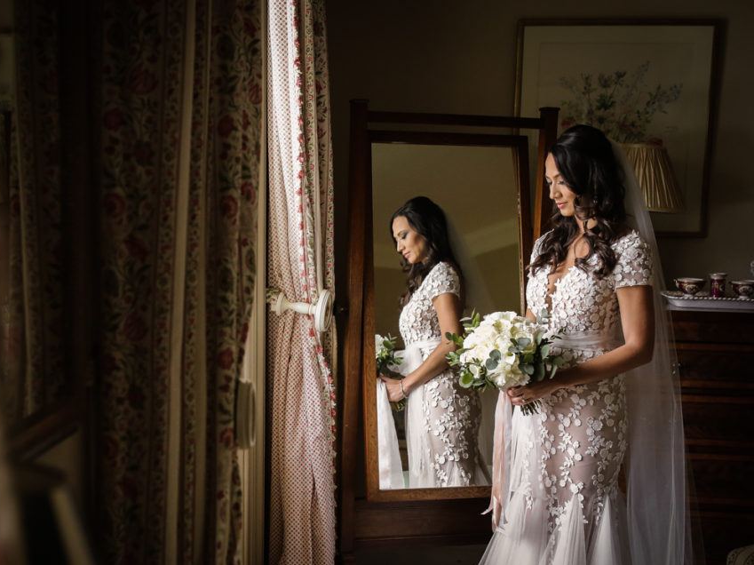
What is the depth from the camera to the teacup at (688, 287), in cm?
251.2
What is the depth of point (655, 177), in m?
2.658
